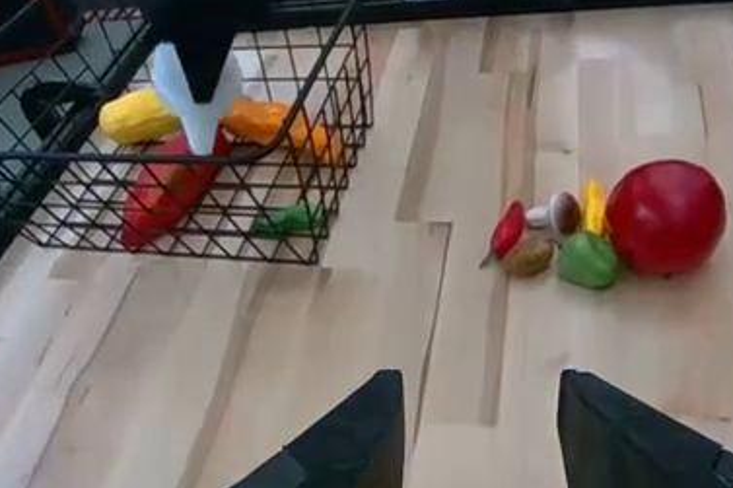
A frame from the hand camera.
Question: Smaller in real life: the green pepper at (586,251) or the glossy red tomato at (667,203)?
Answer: The green pepper.

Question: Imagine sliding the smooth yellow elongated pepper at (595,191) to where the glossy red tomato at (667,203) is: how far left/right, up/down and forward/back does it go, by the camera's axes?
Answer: Right: 2.3 cm, down: 1.7 cm and back: 6.9 cm.

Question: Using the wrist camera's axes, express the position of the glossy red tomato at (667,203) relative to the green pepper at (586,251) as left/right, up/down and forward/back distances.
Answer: Right: 4.1 cm, up: 2.7 cm and back: 2.3 cm.

